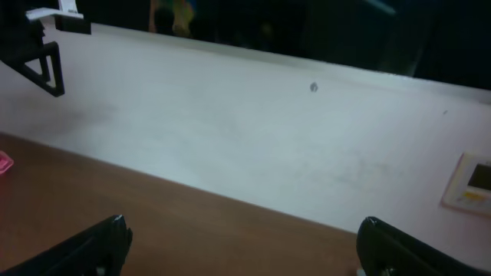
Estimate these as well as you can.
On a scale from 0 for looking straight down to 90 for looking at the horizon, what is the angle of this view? 74 degrees
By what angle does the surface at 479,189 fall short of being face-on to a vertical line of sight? 90 degrees
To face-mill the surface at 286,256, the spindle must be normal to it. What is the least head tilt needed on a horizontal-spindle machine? 90 degrees
